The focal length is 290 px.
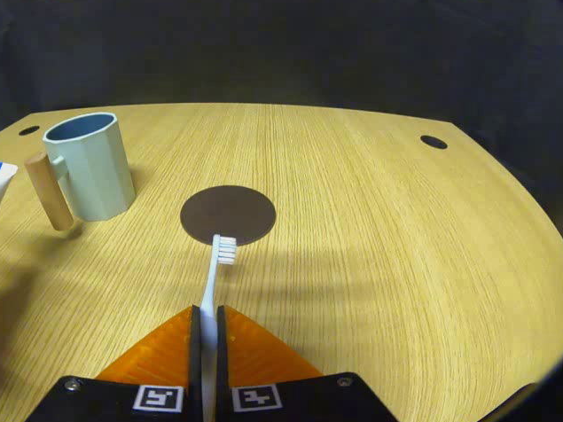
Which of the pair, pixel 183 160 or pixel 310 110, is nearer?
pixel 183 160

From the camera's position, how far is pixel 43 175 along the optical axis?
0.514ft

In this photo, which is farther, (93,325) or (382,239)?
(382,239)

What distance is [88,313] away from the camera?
0.528 ft

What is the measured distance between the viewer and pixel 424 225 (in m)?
0.276

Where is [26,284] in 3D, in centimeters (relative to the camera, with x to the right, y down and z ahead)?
(-21.1, 8.1, 16.2)

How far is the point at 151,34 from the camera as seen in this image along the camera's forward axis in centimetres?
40.7

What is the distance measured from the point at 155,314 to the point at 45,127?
0.537 metres

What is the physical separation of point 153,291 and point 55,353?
0.318 ft

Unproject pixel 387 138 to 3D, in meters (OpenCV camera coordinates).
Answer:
(0.181, -0.128, 0.435)

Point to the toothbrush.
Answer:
(215, 273)

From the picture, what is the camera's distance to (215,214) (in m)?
0.263

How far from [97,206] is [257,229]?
0.154 metres

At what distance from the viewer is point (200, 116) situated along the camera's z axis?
0.460 metres

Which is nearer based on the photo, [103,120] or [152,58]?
[103,120]

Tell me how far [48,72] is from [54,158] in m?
0.511

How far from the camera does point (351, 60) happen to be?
45.4 cm

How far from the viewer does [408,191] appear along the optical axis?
0.322 metres

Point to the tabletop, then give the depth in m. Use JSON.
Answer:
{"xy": [387, 260], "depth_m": 0.238}
